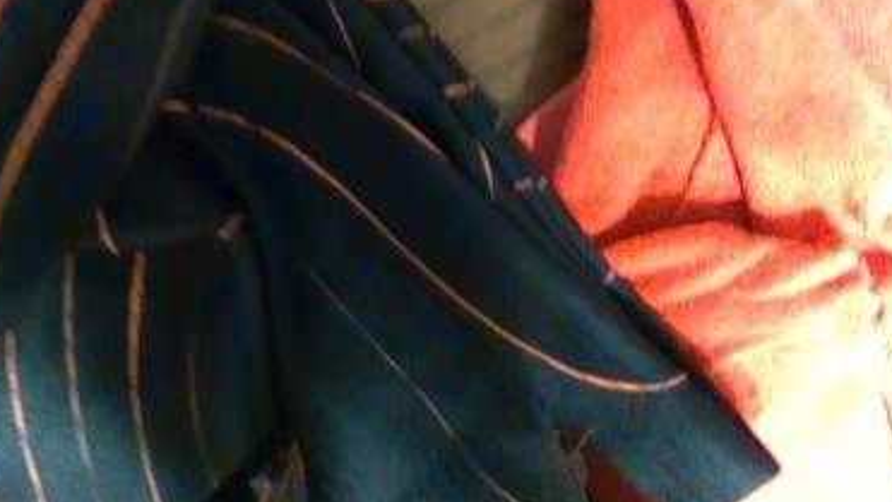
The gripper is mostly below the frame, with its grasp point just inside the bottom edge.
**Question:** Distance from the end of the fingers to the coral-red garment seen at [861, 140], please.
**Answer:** It's 7.4 centimeters.

